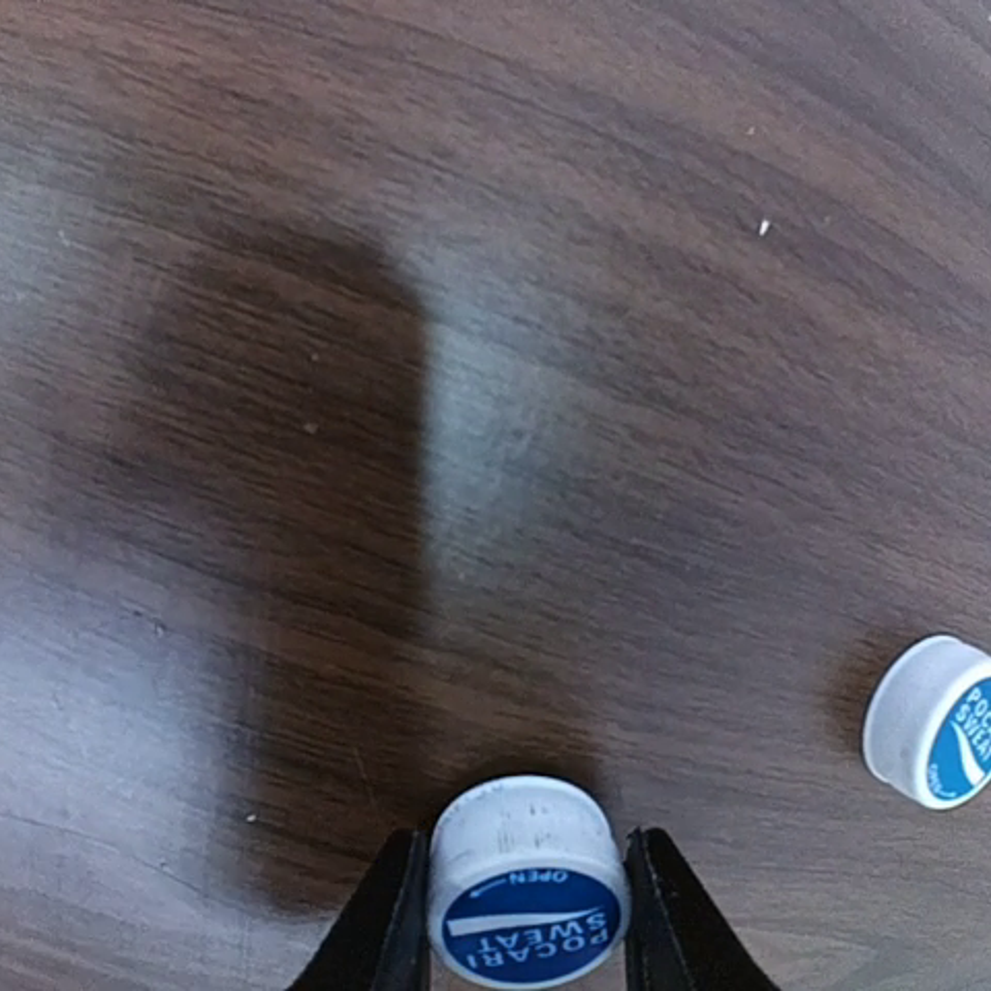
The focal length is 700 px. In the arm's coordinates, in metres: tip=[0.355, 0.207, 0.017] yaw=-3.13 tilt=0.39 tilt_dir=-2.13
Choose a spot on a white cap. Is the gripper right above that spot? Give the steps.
White cap: pixel (946, 707)
Where the gripper would land: (529, 866)
Offset right in the picture ≈ 0.070 m
Offset up in the picture ≈ 0.017 m
Picture right, in the arm's axes = (cos(yaw), sin(yaw)) = (cos(-3.13), sin(-3.13)) = (-1.000, -0.012)
Picture up, in the arm's axes = (-sin(yaw), cos(yaw)) = (0.012, -1.000)
Move = offset right × picture right + offset up × picture up = 0.070 × (-1.000, -0.012) + 0.017 × (0.012, -1.000) = (-0.070, -0.018) m
Goal = tip + move = (0.355, 0.207) + (-0.070, -0.018) = (0.285, 0.189) m
Length of the move = √((-0.070)² + (-0.018)²) = 0.072 m
Lined up (within 0.02 m)? 0.072 ≥ 0.02, so no
